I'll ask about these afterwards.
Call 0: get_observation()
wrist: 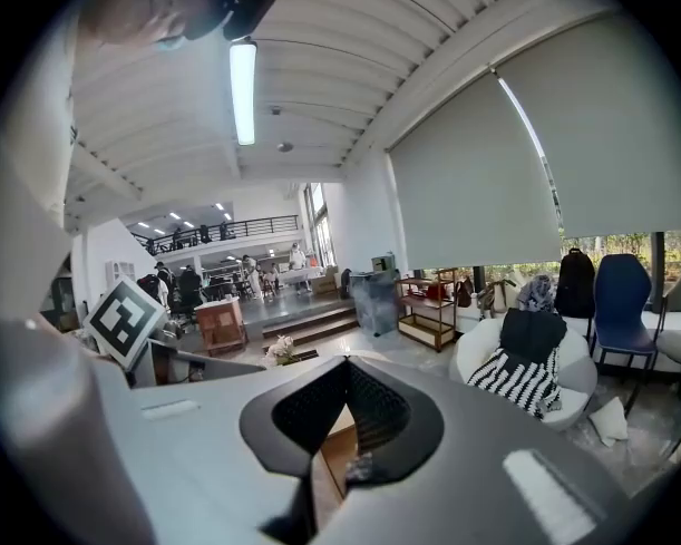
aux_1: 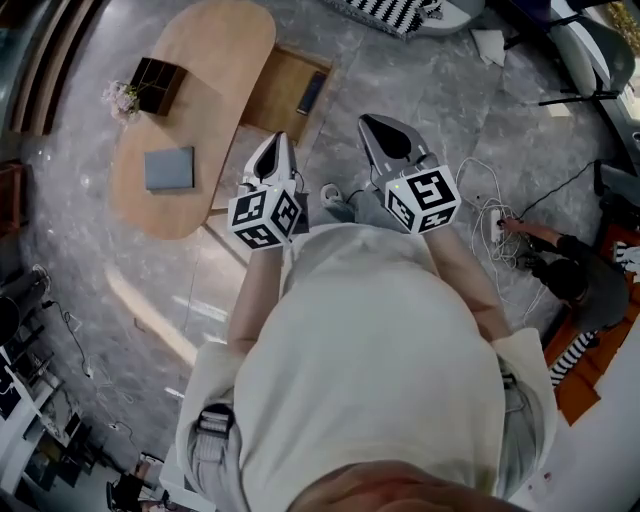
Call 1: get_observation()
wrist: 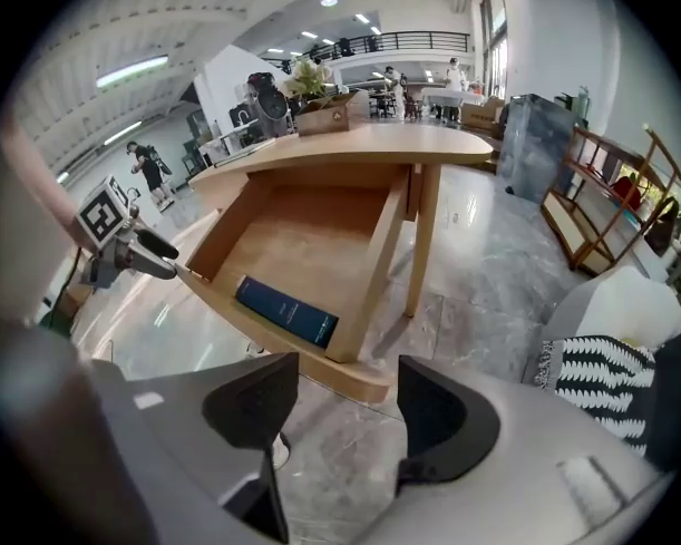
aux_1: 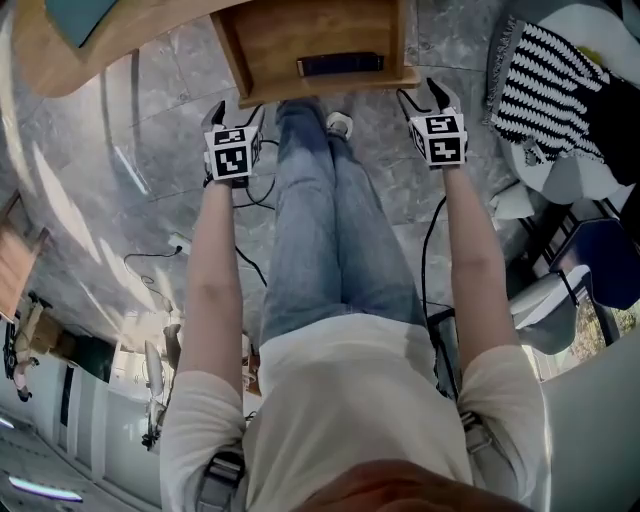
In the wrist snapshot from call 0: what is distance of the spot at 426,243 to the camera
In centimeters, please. 190 centimeters
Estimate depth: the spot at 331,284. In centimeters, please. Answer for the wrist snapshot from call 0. 430 centimeters
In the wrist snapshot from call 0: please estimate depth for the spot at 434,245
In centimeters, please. 180 centimeters
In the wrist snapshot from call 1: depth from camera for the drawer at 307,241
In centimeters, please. 29 centimeters
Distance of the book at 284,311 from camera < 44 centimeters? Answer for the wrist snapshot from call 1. Yes
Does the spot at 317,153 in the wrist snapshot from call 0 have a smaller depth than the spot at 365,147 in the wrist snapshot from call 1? No
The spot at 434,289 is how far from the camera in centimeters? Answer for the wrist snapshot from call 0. 179 centimeters
